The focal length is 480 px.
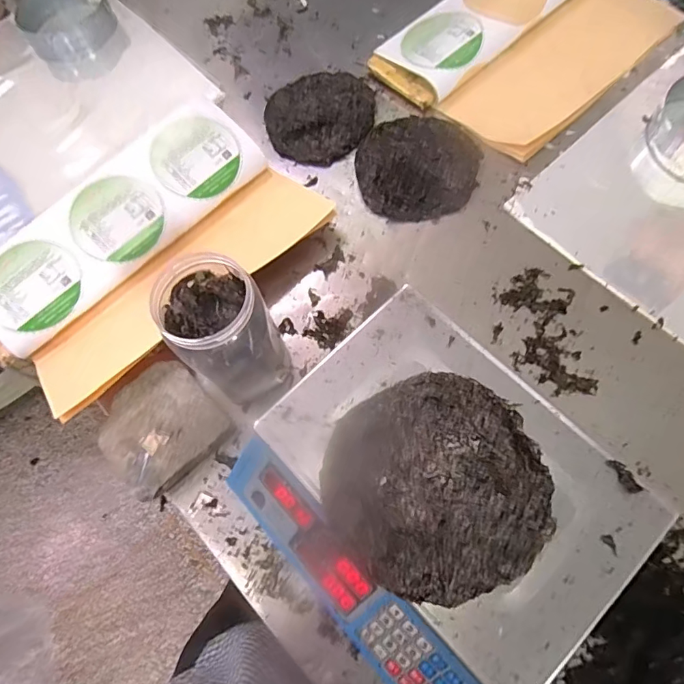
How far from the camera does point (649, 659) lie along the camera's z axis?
1.771ft

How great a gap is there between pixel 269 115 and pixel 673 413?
2.668ft

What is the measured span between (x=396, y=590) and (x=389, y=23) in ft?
3.378

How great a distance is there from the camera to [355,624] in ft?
1.592

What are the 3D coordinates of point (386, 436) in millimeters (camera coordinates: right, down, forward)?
(42, 91, 462)

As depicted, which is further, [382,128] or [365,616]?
[382,128]

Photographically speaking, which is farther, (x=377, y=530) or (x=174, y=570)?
(x=174, y=570)

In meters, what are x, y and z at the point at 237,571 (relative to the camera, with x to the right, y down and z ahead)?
(-0.133, 0.293, 0.615)

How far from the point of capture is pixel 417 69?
34.49 inches

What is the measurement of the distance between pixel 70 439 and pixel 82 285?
2.716 ft

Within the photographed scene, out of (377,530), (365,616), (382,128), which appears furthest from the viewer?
(382,128)

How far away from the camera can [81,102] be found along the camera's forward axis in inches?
38.12

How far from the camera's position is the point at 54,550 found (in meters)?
1.281

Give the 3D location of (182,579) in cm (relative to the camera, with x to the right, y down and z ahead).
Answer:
(-41.0, 61.0, 123.8)

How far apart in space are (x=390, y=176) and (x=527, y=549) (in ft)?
1.967

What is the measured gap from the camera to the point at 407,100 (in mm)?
890

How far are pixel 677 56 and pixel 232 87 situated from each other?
826 millimetres

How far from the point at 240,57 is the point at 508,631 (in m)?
1.047

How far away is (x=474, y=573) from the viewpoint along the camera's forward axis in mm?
412

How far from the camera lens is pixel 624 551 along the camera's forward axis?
1.392 ft

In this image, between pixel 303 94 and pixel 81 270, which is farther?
pixel 303 94

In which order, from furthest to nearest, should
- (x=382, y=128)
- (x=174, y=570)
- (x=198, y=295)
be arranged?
(x=174, y=570)
(x=382, y=128)
(x=198, y=295)

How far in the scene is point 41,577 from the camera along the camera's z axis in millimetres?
1265
